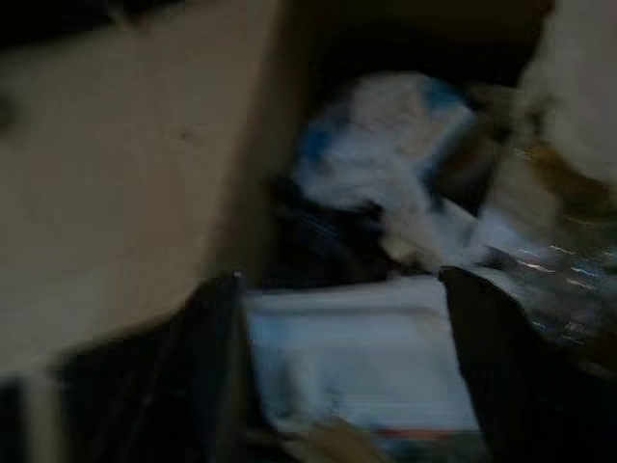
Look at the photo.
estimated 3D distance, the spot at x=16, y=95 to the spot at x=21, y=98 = 16mm.
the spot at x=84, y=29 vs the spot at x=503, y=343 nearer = The spot at x=503, y=343.
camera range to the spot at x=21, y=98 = 833mm.
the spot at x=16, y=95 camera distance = 837mm.
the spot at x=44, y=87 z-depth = 834mm.
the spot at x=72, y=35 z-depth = 874mm.
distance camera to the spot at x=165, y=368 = 67mm.
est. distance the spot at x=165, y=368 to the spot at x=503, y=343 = 63mm.
